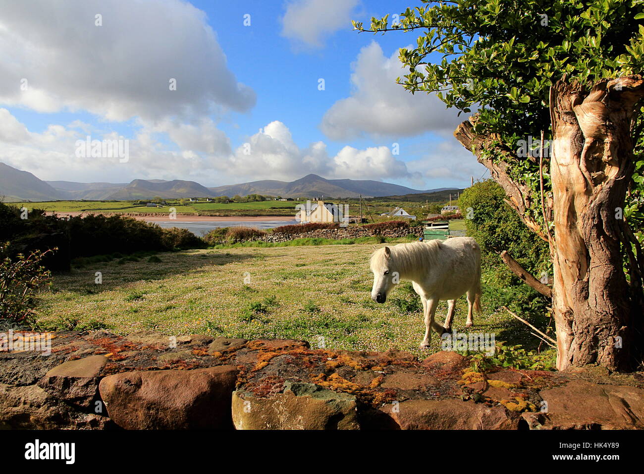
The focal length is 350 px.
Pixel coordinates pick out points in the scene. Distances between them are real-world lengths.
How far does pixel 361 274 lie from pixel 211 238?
26738mm

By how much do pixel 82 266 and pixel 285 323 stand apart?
1702 centimetres

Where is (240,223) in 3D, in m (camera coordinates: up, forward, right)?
(2.38, 61.03, -14.35)

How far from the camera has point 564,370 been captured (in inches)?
144

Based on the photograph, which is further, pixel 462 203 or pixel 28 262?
pixel 462 203

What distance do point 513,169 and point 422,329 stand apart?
14.9 feet

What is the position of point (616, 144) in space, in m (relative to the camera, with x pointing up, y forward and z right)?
(0.84, 3.18, 2.69)

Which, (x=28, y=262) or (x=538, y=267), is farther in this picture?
(x=538, y=267)

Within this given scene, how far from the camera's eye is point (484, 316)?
30.2 feet

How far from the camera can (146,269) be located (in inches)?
730

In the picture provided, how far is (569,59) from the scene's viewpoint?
404 cm

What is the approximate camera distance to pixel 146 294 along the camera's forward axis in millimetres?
12180

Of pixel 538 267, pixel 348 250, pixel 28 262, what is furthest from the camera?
pixel 348 250

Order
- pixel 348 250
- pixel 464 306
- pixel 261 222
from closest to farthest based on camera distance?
1. pixel 464 306
2. pixel 348 250
3. pixel 261 222

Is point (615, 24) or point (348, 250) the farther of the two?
point (348, 250)

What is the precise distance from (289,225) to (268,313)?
108ft

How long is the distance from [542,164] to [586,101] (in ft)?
3.83

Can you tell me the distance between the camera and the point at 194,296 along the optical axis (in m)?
11.7

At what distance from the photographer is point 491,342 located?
6.57m

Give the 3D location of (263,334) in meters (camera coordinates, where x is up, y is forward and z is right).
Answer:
(-2.16, 7.72, -1.29)

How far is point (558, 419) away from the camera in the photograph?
254 cm

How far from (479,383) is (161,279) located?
584 inches

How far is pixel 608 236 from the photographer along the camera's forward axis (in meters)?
3.39
